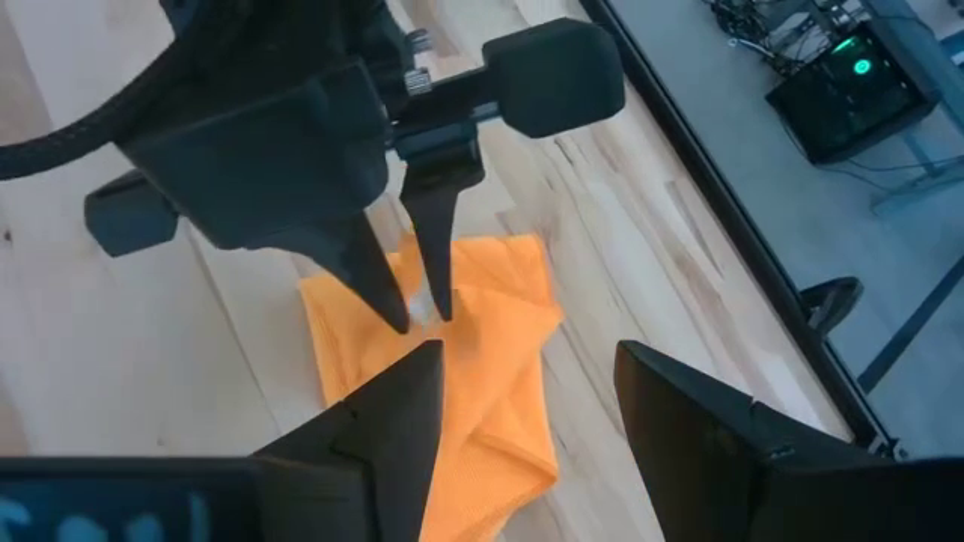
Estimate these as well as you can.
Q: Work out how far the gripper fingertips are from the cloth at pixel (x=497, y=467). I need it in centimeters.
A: 21.9
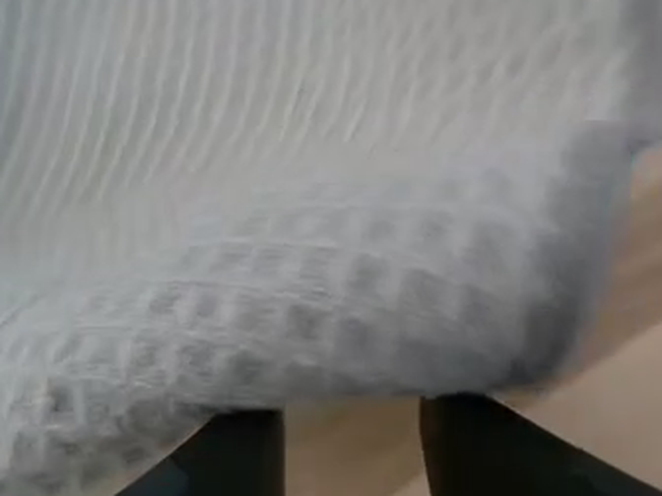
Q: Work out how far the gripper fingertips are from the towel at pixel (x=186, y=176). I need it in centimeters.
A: 9.4
